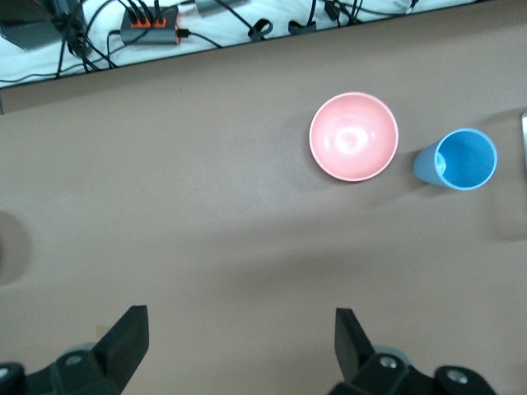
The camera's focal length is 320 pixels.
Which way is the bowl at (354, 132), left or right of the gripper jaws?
right
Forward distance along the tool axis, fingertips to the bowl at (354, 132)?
382 millimetres
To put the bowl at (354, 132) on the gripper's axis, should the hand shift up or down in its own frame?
up
